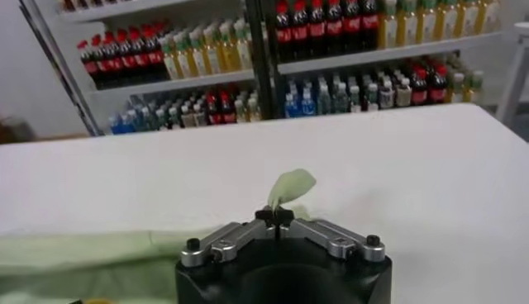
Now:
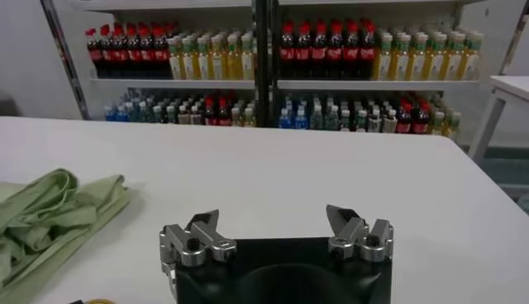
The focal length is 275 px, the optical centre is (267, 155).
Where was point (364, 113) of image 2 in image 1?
[375, 87]
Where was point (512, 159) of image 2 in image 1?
out of view
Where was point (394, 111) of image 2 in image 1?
[407, 80]
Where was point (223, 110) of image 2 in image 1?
[226, 104]
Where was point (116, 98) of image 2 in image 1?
[119, 108]
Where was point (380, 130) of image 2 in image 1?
[394, 102]
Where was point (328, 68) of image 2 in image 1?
[330, 44]
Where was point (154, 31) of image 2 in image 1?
[145, 33]
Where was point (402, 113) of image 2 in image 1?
[417, 80]
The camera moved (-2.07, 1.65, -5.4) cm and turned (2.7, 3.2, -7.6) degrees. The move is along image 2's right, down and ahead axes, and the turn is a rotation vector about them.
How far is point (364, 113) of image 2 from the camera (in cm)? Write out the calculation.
In image 1: (375, 87)
Lens distortion: small
Without the rotation = (375, 87) rotated by (-2.7, -3.2, 7.6) degrees = (364, 115)
Disparity in y = 115 - 113 = 2 px, too small to triangulate
Depth by eye: about 130.8 cm
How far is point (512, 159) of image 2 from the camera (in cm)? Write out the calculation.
In image 1: out of view, so can't triangulate
Depth by eye: about 195.4 cm
